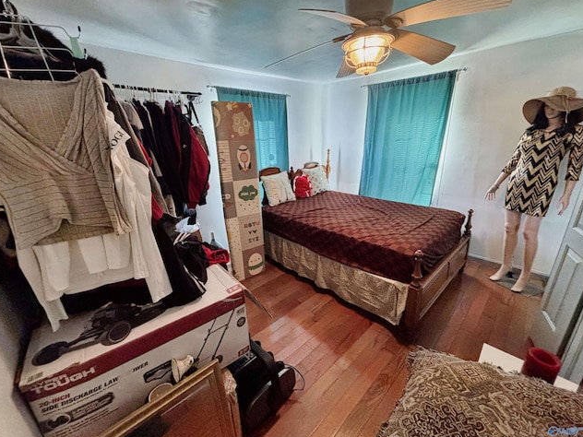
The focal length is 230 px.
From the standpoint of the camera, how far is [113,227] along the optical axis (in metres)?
0.72

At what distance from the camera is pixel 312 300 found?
7.33 feet

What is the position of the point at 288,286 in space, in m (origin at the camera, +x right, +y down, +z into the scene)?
(-0.03, 0.74, 2.46)

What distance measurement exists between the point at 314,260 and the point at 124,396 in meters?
1.77

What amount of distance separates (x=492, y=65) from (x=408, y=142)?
1.03 metres

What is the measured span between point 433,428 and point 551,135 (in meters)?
2.63

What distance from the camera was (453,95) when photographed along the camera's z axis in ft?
8.81

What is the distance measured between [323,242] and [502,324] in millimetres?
1595

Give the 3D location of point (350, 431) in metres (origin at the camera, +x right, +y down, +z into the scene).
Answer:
(0.32, 1.15, 1.22)

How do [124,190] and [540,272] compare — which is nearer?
[124,190]

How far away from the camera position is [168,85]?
95.2 inches

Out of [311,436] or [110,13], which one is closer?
[311,436]

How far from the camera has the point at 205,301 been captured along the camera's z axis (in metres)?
0.96

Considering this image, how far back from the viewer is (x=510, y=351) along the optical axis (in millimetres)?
1639

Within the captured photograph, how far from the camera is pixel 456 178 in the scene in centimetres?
283

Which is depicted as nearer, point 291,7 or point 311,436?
point 311,436

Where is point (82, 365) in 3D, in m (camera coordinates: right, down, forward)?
(-0.66, 0.47, 0.72)

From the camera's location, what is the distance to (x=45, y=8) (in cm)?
139

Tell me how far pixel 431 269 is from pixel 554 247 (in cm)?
161

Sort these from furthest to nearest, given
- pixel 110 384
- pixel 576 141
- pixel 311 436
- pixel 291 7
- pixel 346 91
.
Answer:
pixel 346 91 > pixel 576 141 > pixel 291 7 > pixel 311 436 > pixel 110 384

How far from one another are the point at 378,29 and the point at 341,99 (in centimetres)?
279

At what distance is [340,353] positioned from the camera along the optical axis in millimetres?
1666

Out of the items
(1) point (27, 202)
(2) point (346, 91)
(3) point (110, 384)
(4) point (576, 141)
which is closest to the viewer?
(1) point (27, 202)
